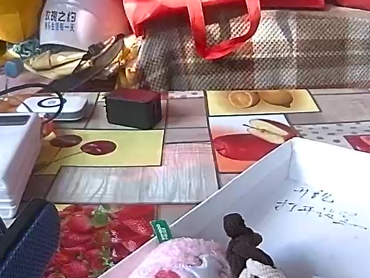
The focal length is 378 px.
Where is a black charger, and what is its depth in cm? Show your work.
Pixel: (133, 107)
Edges: (105, 105), (162, 111)
Span in pixels = √((162 - 105)² + (111 - 105)²) = 57 px
Actual span ≈ 7.3 cm
Depth = focal length · actual span / span in pixels = 378 · 7.3 / 57 = 48.4 cm
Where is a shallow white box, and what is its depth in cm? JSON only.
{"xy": [286, 158], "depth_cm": 32.6}
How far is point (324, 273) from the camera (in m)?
0.220
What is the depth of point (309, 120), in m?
0.484
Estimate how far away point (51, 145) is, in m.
0.400
